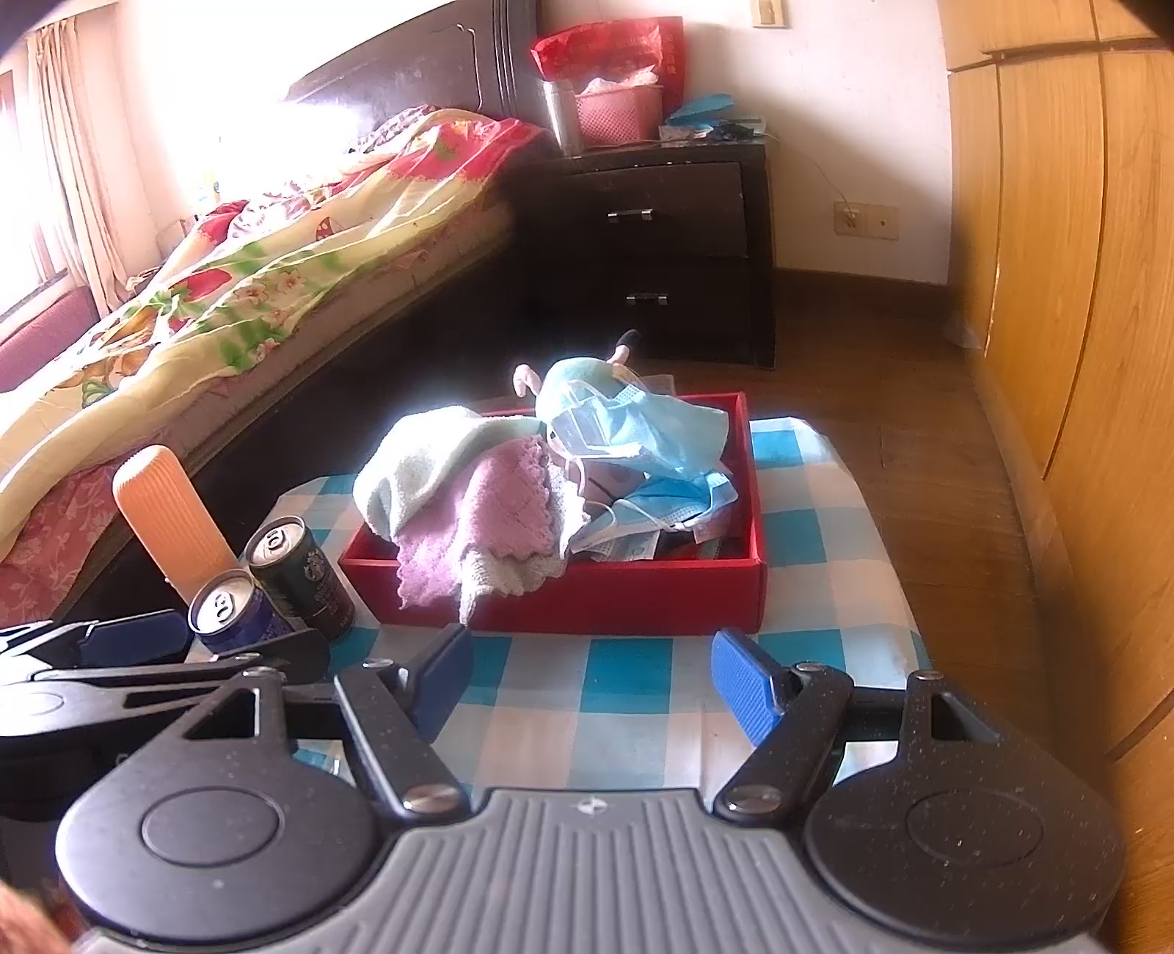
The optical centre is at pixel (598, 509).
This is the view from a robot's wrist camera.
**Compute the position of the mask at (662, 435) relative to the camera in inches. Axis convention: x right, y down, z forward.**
(1.7, -1.8, 12.9)

